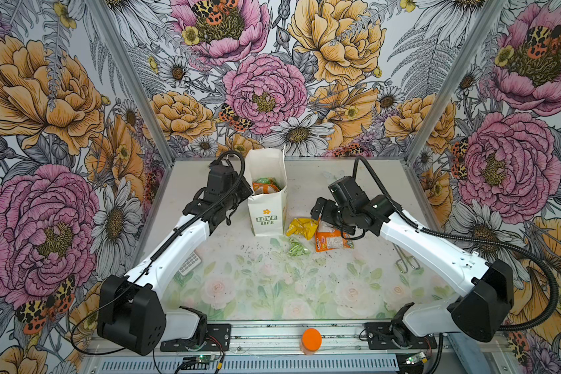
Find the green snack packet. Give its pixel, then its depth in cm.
(271, 180), 98.3 cm
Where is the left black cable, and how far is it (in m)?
(243, 174), 0.625 m
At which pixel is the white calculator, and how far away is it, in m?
(193, 260), 0.896 m
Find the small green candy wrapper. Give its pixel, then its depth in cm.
(296, 248), 89.5 cm
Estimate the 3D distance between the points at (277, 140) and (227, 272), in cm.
62.2
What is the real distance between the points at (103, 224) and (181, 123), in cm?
51.8
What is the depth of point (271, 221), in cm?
89.4
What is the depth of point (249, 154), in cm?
92.7
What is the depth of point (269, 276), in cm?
87.7
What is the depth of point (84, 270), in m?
0.73
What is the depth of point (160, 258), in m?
0.47
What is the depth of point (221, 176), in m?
0.61
